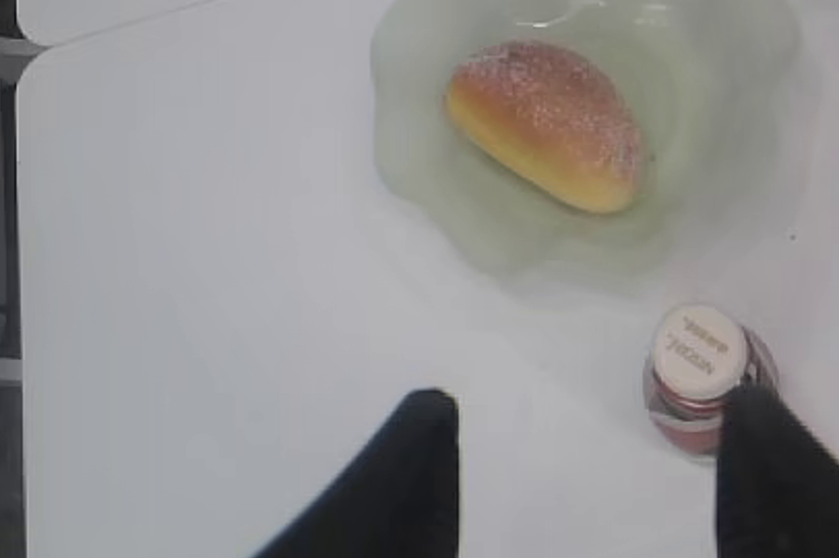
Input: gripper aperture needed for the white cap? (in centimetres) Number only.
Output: 3.1
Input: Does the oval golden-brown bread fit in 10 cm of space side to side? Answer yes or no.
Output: Yes.
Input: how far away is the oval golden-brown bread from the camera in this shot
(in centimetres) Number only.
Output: 49.3
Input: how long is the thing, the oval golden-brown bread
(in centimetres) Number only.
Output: 10.5
